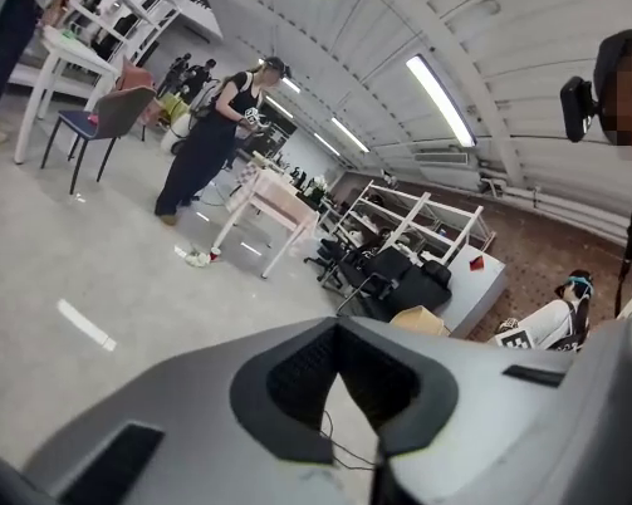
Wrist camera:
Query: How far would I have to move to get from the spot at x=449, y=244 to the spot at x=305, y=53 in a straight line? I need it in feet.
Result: About 12.4 ft
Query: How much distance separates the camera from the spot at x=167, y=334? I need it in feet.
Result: About 2.4 ft
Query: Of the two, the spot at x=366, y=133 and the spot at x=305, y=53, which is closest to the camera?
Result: The spot at x=305, y=53
